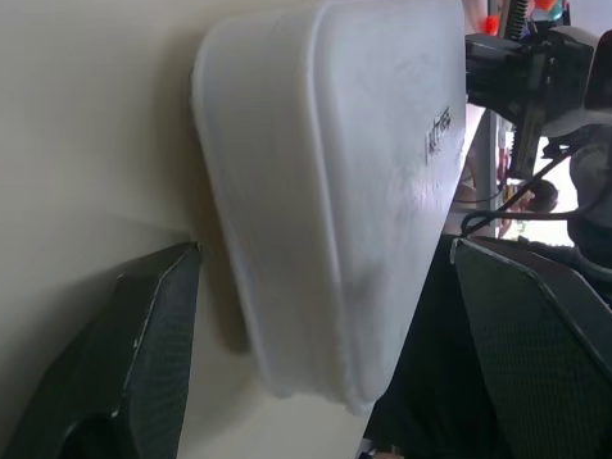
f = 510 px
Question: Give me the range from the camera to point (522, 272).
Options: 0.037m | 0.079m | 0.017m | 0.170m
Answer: 0.079m

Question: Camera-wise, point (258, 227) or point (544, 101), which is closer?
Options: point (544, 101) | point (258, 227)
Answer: point (258, 227)

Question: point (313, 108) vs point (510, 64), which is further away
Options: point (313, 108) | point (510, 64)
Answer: point (510, 64)

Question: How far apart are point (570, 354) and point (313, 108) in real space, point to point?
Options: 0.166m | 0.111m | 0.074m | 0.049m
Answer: 0.049m

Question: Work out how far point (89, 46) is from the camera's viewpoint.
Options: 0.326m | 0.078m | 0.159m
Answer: 0.078m

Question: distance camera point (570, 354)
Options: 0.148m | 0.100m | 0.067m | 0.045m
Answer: 0.067m

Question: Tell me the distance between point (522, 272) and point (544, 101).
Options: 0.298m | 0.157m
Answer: 0.298m

